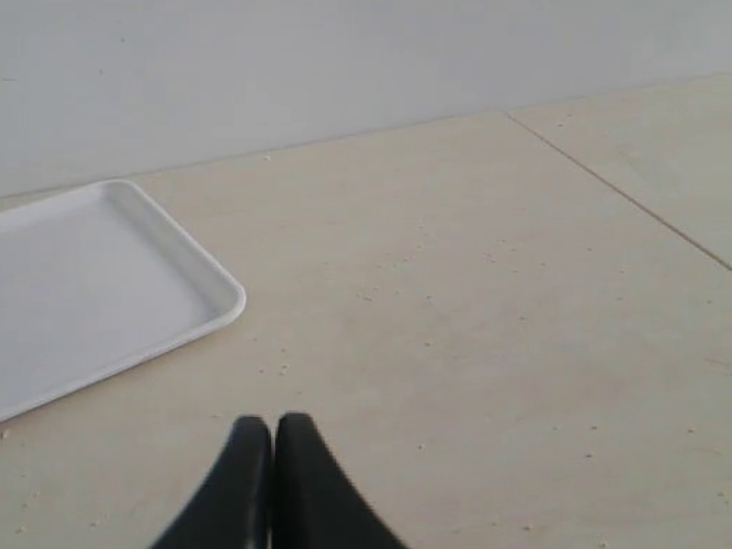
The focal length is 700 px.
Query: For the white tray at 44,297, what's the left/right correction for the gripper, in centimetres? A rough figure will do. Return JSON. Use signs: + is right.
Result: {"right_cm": -16}
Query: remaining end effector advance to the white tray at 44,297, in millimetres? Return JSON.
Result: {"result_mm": 370}
